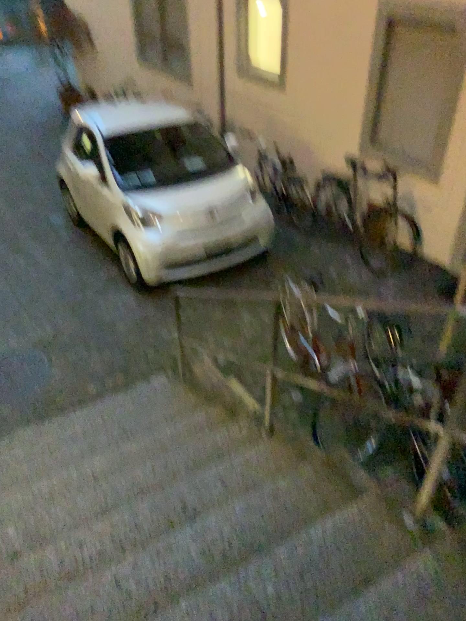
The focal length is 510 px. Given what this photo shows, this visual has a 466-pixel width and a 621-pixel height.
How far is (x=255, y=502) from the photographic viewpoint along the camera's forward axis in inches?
85.9

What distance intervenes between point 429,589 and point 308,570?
382 mm

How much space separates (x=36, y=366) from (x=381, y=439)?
3041 mm

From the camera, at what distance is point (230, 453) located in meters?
2.75

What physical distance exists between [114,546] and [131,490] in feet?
1.54

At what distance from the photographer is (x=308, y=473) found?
2395 millimetres

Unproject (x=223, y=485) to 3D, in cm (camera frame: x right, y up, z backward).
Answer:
(-4, -87, -245)

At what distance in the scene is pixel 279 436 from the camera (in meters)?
3.69

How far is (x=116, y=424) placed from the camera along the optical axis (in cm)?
364

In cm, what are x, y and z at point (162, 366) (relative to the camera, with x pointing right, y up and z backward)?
(-62, -56, -455)

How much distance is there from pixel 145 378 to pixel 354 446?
6.01 ft

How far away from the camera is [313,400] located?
4047 millimetres

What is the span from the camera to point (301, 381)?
169 inches

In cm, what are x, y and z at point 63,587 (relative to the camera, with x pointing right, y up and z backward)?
(-66, -111, -200)

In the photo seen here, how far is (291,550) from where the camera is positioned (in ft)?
5.78

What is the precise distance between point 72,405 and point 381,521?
3.01 meters

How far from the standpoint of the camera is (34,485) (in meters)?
2.98
